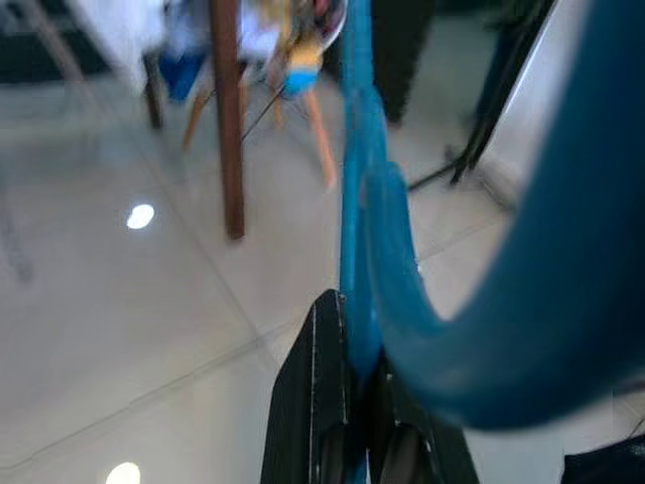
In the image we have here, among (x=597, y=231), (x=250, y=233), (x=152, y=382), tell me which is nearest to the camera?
(x=597, y=231)

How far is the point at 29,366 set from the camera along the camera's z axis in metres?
0.831

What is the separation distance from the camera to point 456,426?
0.222 feet

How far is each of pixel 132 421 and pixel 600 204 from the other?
3.006 ft

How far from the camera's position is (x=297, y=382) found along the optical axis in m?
0.072

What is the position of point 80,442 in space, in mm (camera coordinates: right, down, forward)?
(-463, 372, 770)

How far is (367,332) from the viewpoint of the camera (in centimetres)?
7.6

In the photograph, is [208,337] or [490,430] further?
[208,337]

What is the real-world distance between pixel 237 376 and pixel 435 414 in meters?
0.848

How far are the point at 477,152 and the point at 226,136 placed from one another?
32.13 inches

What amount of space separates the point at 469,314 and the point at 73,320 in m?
1.013

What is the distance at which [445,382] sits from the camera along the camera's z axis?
63mm

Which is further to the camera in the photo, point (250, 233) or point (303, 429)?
point (250, 233)

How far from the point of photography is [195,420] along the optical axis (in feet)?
2.624

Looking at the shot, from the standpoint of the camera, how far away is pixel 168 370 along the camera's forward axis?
0.849m

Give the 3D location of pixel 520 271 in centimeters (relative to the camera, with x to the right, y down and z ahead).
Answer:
(2.7, 0.4, 5.8)

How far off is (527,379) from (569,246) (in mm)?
19

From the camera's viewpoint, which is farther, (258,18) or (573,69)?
(258,18)

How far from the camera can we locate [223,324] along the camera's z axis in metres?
0.917

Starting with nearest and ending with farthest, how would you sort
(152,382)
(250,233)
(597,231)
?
(597,231), (152,382), (250,233)

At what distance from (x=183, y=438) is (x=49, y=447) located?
240 millimetres

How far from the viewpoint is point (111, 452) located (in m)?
0.765

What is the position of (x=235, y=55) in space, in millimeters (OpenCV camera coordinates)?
(-182, -361, 803)
